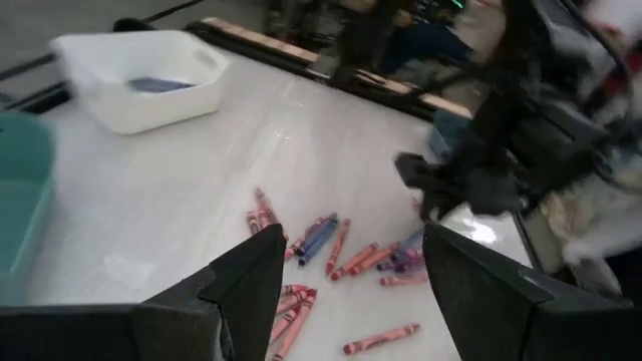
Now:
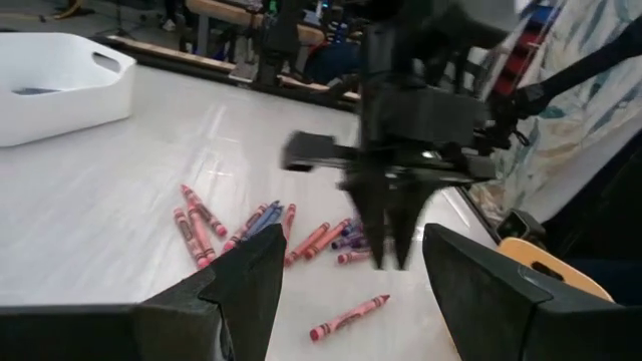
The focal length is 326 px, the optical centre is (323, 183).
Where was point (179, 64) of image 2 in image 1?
[262, 53]
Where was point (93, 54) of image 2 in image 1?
[195, 53]
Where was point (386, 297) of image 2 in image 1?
[416, 327]
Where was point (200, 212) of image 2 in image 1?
[268, 216]
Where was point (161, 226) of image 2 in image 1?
[235, 226]
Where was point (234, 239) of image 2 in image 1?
[293, 247]
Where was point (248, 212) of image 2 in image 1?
[308, 221]
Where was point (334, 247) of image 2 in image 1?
[379, 268]
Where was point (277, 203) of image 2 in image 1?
[334, 216]
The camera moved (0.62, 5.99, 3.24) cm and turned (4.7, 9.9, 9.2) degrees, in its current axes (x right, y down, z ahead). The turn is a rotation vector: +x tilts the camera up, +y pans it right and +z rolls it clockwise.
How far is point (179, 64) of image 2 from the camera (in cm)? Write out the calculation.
Match in image 1: (262, 53)
Lens distortion: small
Without the rotation = (262, 53) rotated by (-4.7, -9.9, -9.2) degrees = (185, 93)
Disparity in y = 93 − 64 = 29 px
Pixels from centre = 93 − 183 = -90 px
Depth = (focal length × move down − pixels from centre × move ahead) ÷ disparity = (326 × 5.99 − (-90) × 3.24) ÷ 29 = (1952.74 − (-291.6)) ÷ 29 = 2244.34 ÷ 29 = 77.4 cm
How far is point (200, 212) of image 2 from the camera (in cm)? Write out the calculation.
Match in image 1: (268, 216)
Lens distortion: small
Without the rotation = (268, 216) rotated by (-4.7, -9.9, -9.2) degrees = (215, 259)
Disparity in y = 259 − 212 = 47 px
Pixels from centre = 259 − 183 = 76 px
Depth = (focal length × move down − pixels from centre × move ahead) ÷ disparity = (326 × 5.99 − 76 × 3.24) ÷ 47 = (1952.74 − 246.24) ÷ 47 = 1706.5 ÷ 47 = 36.3 cm
